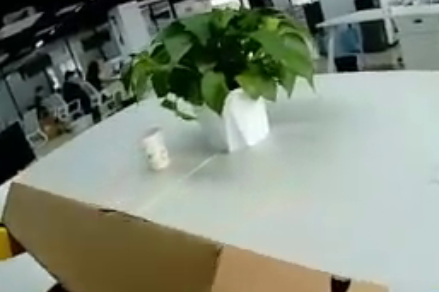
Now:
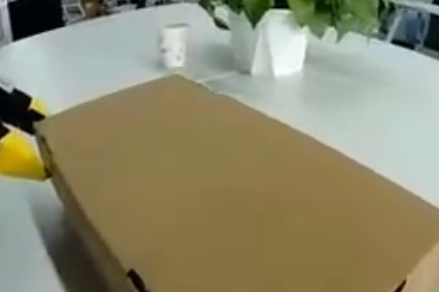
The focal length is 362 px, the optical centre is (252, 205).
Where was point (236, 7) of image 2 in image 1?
[197, 101]
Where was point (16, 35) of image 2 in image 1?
out of view
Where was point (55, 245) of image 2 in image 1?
out of view
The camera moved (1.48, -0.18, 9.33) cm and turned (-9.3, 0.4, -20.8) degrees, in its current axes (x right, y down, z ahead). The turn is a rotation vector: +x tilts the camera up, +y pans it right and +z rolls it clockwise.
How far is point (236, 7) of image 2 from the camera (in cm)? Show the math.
Same point in image 1: (197, 101)
Lens distortion: too large to triangulate
Depth by eye ≈ 52.3 cm
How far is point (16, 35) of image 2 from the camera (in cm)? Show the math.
Same point in image 1: out of view, so can't triangulate
Depth by eye ≈ 183.0 cm
